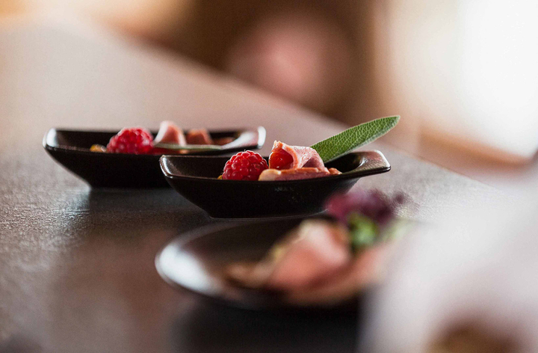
Q: the depth at the appetizer portion @ <304, 155>?
1) 19.0cm
2) 31.8cm
3) 53.3cm
A: 3
Q: I want to know how far the out-of-focus plate @ <128, 164> is from the camera.
1) 60.7cm
2) 32.5cm
A: 1
Q: Can you estimate how long the appetizer portion @ <304, 155> is?
1) 10.1cm
2) 20.9cm
A: 1
Q: How big is the out-of-focus plate @ <128, 164> along its longest side?
1) 12.9cm
2) 9.1cm
A: 1
Q: What does the small black dish @ <264, 194> measure lengthwise?
1) 24.4cm
2) 11.3cm
A: 2
